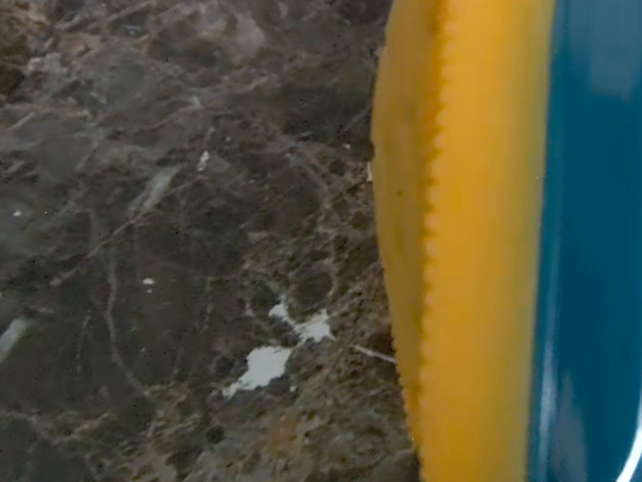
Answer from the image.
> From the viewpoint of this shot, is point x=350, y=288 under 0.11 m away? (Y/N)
N
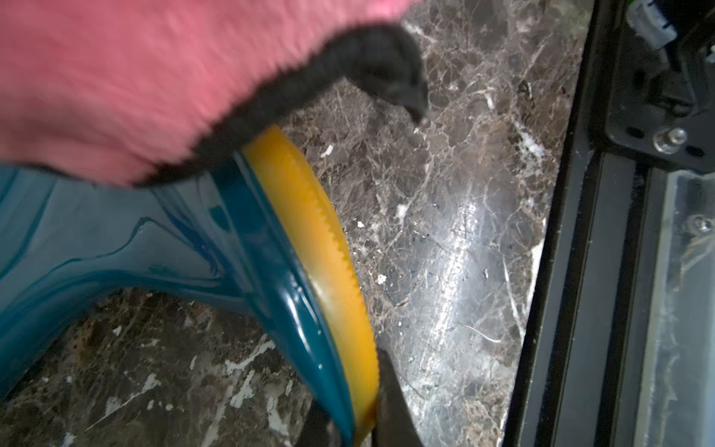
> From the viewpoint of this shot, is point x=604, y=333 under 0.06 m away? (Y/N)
N
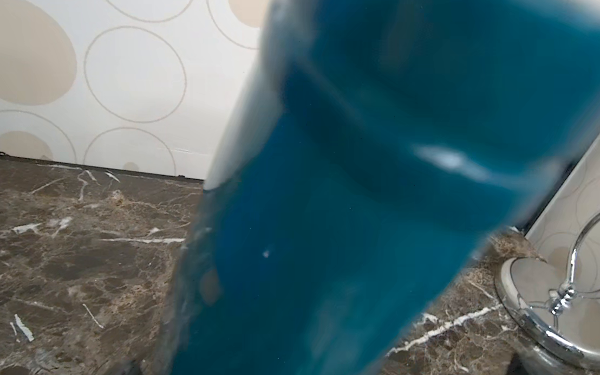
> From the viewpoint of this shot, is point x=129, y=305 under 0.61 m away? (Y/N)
Y
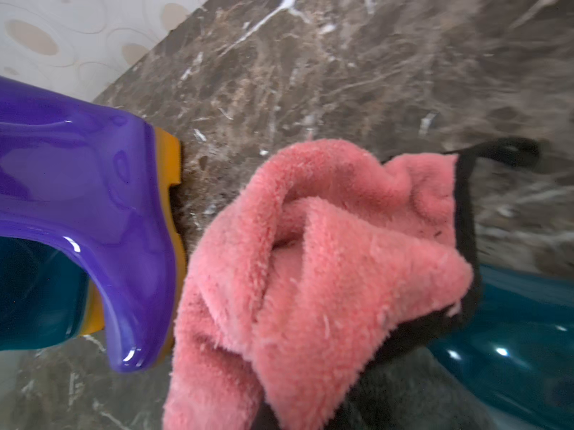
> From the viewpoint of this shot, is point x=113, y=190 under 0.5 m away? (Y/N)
Y
